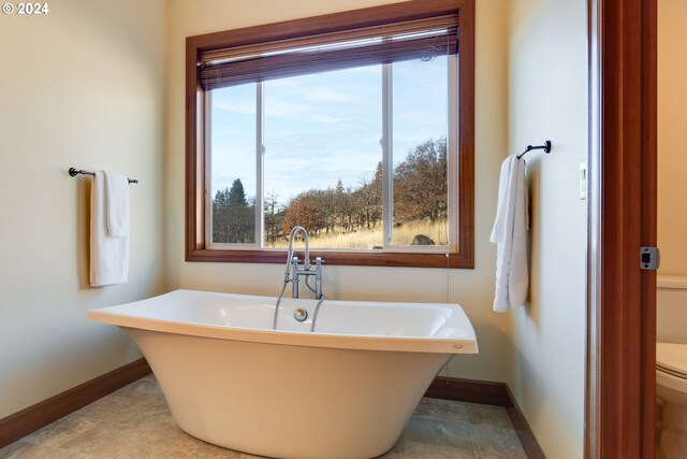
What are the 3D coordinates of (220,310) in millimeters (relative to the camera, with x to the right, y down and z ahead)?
(-776, 509, 2047)

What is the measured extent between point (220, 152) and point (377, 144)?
4.11 ft

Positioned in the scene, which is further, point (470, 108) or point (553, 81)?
point (470, 108)

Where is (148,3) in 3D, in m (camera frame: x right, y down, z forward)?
(-1.43, -1.65, 2.37)

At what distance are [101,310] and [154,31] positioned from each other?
2059 mm

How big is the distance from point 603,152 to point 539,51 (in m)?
0.75

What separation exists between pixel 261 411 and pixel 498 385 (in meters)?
1.38

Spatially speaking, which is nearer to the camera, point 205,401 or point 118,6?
point 205,401

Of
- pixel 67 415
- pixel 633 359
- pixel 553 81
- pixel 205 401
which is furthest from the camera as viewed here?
pixel 67 415

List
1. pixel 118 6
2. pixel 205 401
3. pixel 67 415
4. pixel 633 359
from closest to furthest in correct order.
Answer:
1. pixel 633 359
2. pixel 205 401
3. pixel 67 415
4. pixel 118 6

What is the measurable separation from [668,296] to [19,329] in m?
3.10

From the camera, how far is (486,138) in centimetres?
196

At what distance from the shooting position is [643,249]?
2.92 ft

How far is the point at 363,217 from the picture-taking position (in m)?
2.27

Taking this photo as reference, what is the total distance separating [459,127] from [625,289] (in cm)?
137

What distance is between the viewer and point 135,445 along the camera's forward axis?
60.7 inches

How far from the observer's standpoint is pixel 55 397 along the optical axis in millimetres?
1762

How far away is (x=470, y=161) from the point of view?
197cm

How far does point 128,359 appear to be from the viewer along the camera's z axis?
223 cm

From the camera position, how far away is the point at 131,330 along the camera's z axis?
153 cm

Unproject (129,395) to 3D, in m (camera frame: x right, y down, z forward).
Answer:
(-1.35, 1.04, 2.04)

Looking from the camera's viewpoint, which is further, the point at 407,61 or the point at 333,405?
the point at 407,61

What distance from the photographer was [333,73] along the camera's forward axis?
2332 millimetres
